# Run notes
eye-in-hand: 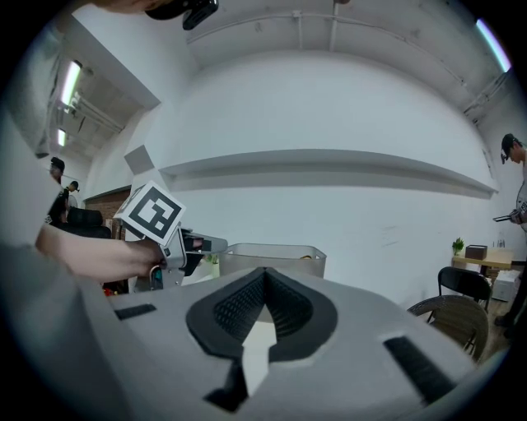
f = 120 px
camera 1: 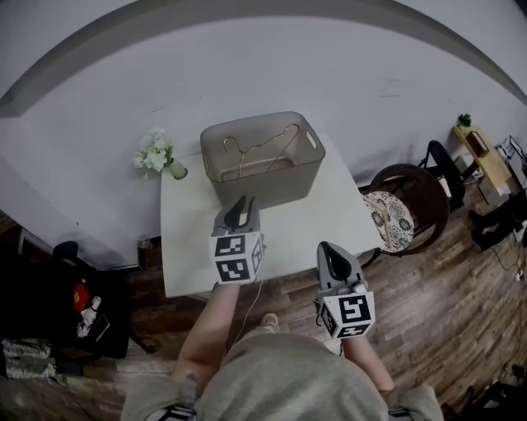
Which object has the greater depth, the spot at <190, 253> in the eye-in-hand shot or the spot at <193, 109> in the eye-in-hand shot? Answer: The spot at <193, 109> in the eye-in-hand shot, it's more distant.
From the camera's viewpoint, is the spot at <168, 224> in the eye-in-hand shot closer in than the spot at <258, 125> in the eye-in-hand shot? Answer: yes
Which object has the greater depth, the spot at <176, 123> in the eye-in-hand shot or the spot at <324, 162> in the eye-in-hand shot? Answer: The spot at <176, 123> in the eye-in-hand shot is the farther one.
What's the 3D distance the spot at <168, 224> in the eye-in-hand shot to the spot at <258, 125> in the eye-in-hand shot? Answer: Best guess: 74.9cm.
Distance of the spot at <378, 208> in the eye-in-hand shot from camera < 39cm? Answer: no
